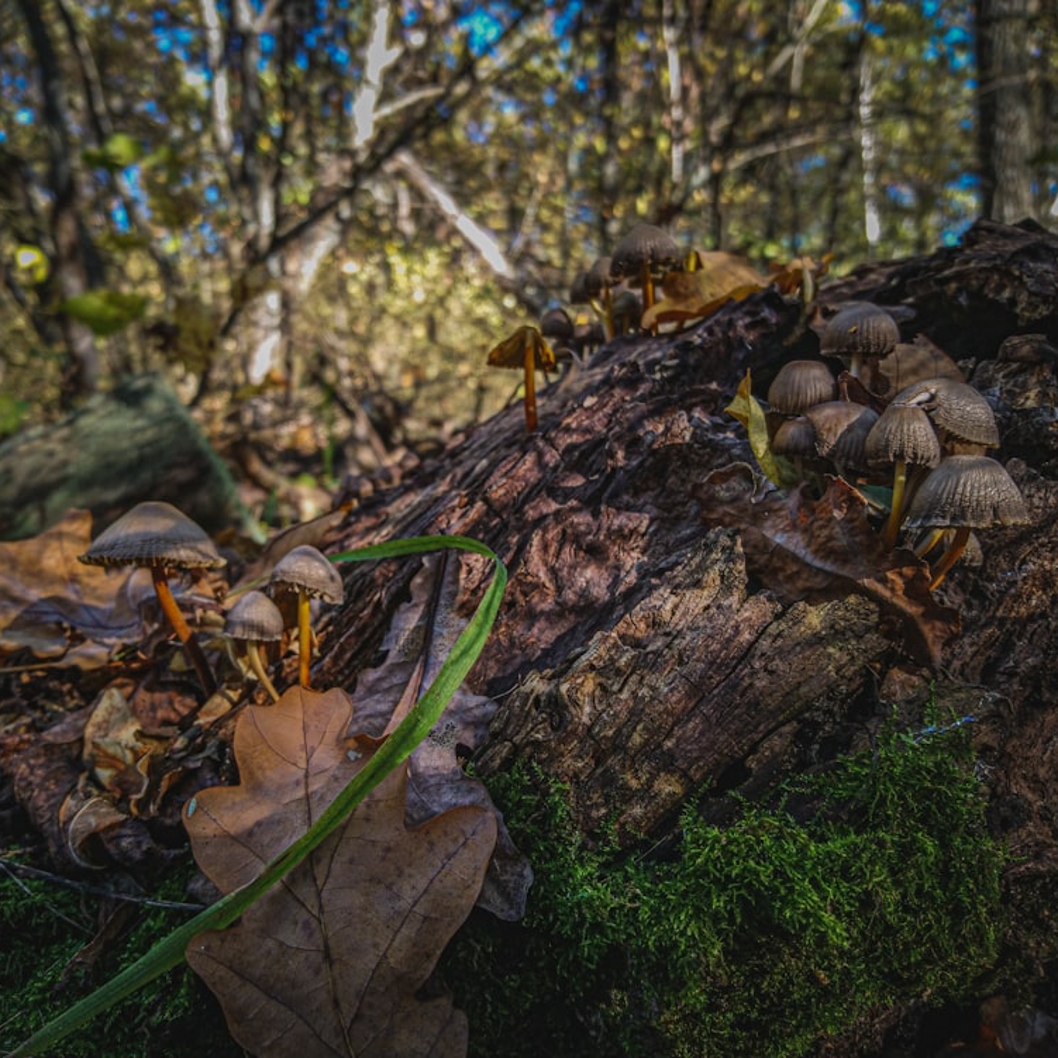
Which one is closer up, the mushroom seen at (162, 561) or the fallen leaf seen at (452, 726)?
The fallen leaf is closer.
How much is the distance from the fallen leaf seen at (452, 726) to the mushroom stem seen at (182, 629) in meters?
Around 0.093 m.
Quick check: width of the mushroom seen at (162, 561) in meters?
About 0.033 m, judging by the image.
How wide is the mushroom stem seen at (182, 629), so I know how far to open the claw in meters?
0.004 m
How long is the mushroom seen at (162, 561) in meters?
Around 0.054 m, longest side.
